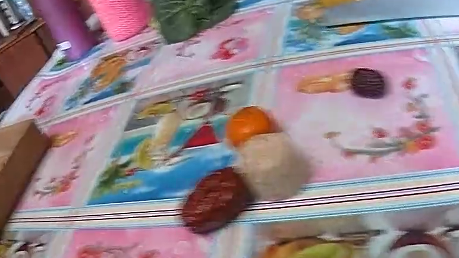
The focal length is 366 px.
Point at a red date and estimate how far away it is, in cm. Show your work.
Pixel: (216, 200)
Endpoints: (183, 223), (245, 179)
Size in the image = √((245 − 183)² + (223 − 179)²) = 76 px
Real size ≈ 4.3 cm
Depth = focal length × real size / size in the image = 366 × 4.3 / 76 = 20.7 cm
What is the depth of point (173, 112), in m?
0.302
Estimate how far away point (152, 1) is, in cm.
39.8
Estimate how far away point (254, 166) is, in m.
0.194
